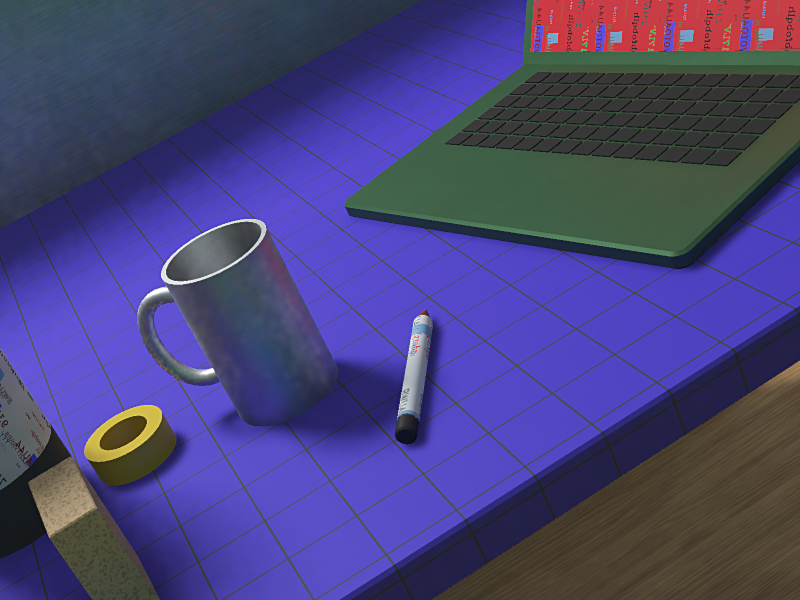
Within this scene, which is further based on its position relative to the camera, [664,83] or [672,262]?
[664,83]

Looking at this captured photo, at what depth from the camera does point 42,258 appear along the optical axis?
1144 mm

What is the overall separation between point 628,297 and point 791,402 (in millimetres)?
1045

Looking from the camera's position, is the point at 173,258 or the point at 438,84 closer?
the point at 173,258

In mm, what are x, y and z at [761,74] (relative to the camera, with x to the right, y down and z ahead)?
(245, -153, 853)

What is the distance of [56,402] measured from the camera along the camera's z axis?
883mm

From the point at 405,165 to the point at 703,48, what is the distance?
23.5 centimetres

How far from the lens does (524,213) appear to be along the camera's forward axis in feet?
2.687

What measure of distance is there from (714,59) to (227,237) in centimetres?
38.2

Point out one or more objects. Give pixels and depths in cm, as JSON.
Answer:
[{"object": "laptop", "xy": [614, 132], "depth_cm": 86.6}, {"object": "marker", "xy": [414, 380], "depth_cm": 70.2}]

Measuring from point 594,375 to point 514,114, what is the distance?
13.89 inches

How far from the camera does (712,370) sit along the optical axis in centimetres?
63.0

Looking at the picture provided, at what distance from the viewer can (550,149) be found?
0.884 m

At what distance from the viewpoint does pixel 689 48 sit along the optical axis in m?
0.914

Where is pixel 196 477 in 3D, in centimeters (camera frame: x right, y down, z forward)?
(-11.7, 10.2, 72.8)

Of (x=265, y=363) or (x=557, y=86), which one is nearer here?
(x=265, y=363)

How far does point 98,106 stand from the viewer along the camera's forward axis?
1266mm

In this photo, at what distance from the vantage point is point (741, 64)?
880 mm
